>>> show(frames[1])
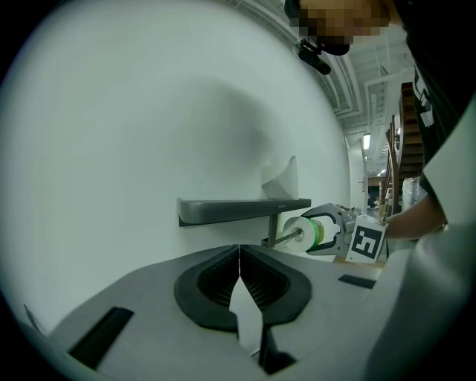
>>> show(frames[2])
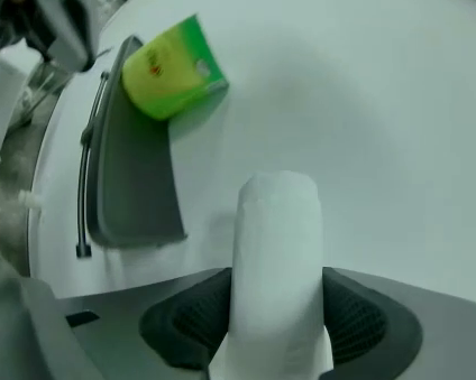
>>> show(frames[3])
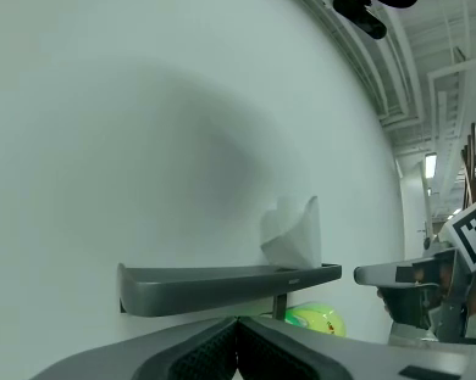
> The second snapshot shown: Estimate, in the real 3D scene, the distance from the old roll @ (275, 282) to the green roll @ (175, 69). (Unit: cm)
roughly 20.8 cm
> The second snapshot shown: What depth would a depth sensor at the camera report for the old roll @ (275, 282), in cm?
roughly 7.5 cm
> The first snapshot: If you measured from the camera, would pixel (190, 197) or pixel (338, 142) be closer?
pixel (190, 197)
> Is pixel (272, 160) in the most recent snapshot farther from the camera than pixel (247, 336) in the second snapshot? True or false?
true
